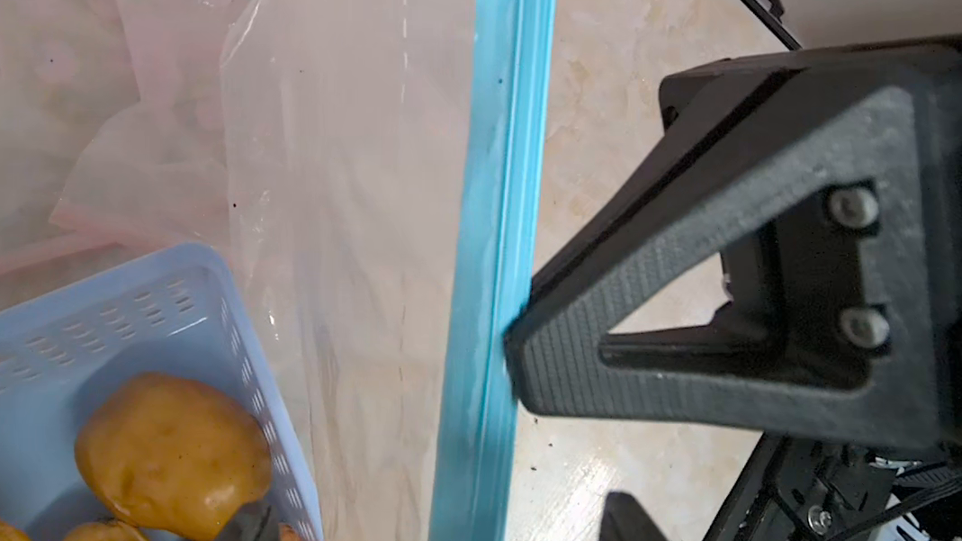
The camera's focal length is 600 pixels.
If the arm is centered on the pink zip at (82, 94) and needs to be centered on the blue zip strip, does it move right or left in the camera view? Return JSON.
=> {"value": "right"}
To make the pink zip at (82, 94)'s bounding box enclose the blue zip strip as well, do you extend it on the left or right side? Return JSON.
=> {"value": "right"}
